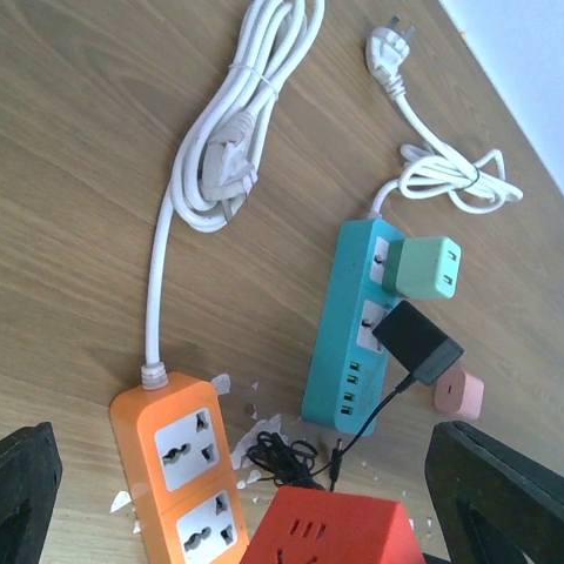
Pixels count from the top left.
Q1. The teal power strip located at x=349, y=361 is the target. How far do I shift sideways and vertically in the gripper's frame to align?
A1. right 3.0 in / down 4.5 in

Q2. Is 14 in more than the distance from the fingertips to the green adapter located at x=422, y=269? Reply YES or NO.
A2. YES

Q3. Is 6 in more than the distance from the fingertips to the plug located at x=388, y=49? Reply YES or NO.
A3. NO

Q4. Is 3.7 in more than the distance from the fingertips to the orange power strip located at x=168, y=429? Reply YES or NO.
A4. NO

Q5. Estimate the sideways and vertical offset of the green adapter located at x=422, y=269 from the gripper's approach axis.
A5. right 5.0 in / down 2.2 in

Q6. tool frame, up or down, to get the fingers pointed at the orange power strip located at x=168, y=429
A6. down

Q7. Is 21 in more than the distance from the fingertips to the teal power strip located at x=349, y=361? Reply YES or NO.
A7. YES

